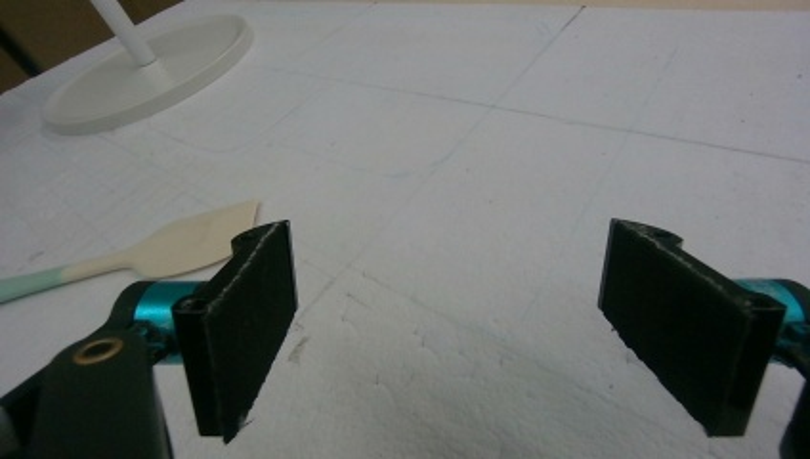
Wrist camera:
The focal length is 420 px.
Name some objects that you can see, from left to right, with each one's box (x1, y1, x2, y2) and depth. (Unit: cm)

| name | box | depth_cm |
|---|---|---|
| wooden spatula | [0, 201, 258, 302] | 21.3 |
| white round stand | [44, 15, 252, 134] | 37.9 |

